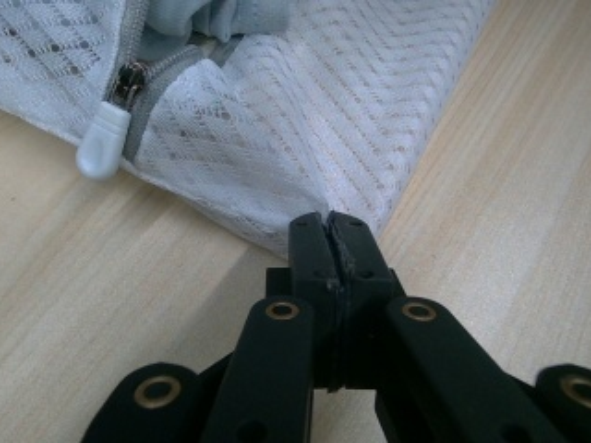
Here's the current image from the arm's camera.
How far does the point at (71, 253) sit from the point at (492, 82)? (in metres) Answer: 0.149 m.
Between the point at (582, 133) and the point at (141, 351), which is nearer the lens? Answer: The point at (141, 351).
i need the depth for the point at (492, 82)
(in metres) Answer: 0.143 m.
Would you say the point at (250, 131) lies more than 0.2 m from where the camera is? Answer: No.
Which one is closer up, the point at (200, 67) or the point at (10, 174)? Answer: The point at (200, 67).
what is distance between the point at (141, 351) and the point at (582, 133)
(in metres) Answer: 0.157 m.
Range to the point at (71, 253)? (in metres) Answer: 0.111 m.
